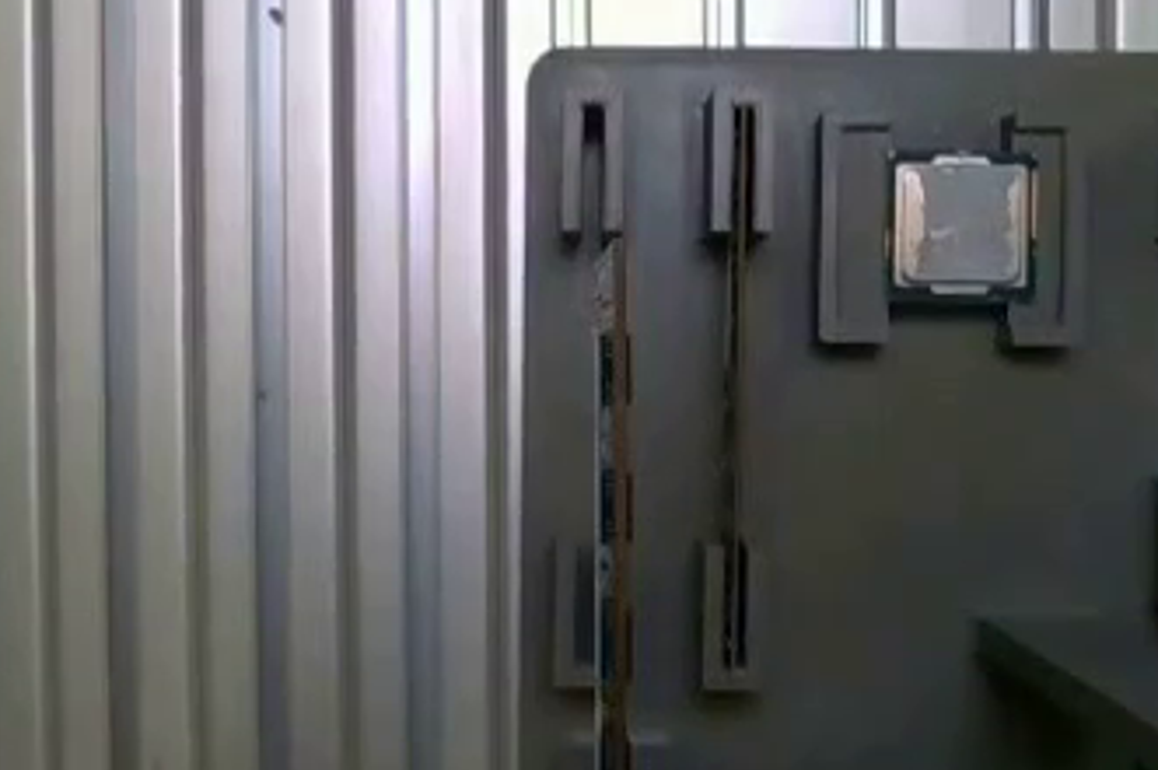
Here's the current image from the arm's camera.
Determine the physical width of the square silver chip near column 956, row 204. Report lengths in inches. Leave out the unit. 1.3
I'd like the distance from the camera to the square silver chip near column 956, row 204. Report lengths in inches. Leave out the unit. 13.2
